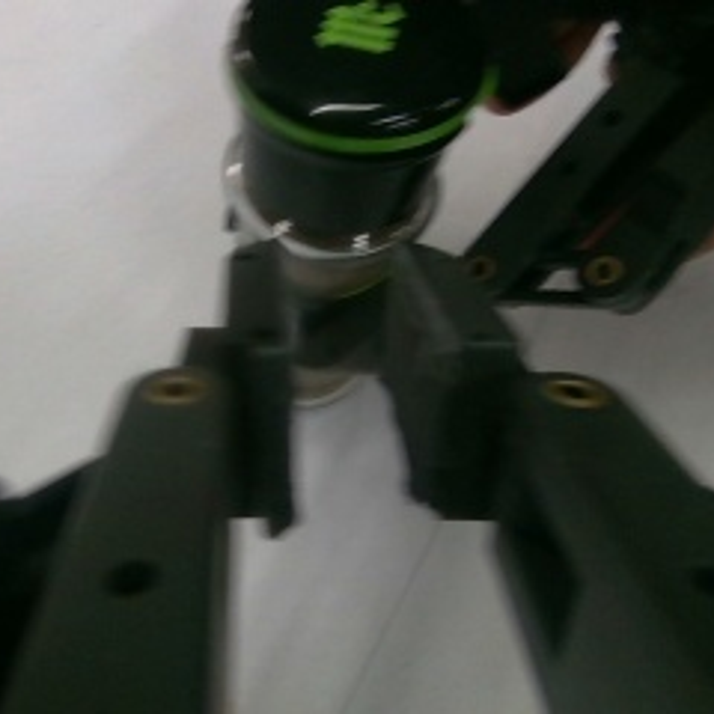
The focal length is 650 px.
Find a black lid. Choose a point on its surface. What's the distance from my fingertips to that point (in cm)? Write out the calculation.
Where the fingertips would meet: at (326, 329), depth ≈ 10.8 cm
Black lid: at (355, 72), depth ≈ 9.5 cm
Ahead = object depth - fingertip depth = 9.5 - 10.8 = -1.3 cm
Right of the fingertips ≈ 0.4 cm
Down from the fingertips ≈ -3.7 cm
Straight-line distance = √(ahead² + right² + down²) = √((-1.3)² + 0.4² + (-3.7)²) = 3.9 cm
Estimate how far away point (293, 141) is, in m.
0.10
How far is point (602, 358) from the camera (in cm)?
20.3
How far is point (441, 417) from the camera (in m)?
0.09
